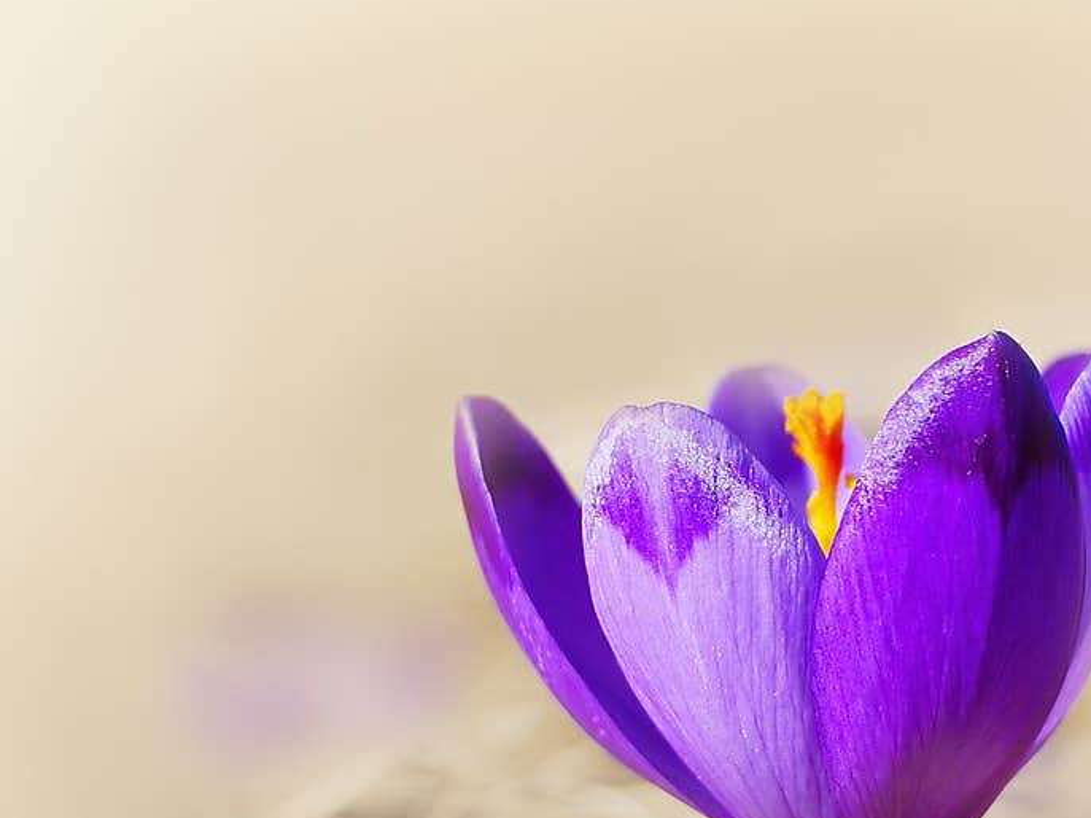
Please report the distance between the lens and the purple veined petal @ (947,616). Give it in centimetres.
About 22.0 centimetres from the camera.

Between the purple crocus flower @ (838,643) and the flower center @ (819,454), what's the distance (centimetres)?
Roughly 2.4 centimetres.

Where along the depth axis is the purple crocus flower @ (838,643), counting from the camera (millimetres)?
I'd estimate 222 millimetres.

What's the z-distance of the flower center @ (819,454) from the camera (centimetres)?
The flower center @ (819,454) sits about 23.9 centimetres away.

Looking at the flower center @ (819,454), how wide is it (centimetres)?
That'd be about 0.4 centimetres.

